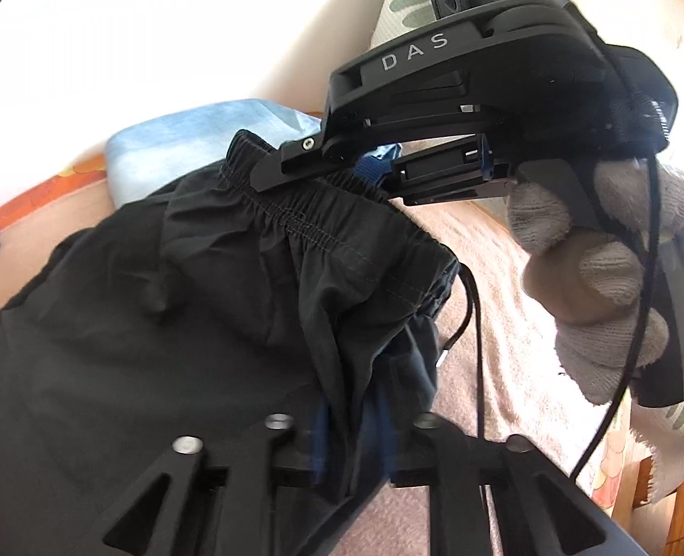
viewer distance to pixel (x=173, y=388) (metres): 0.111
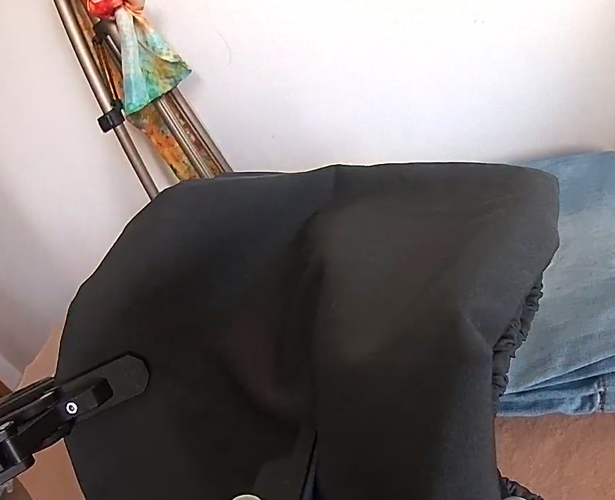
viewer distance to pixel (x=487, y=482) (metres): 0.068
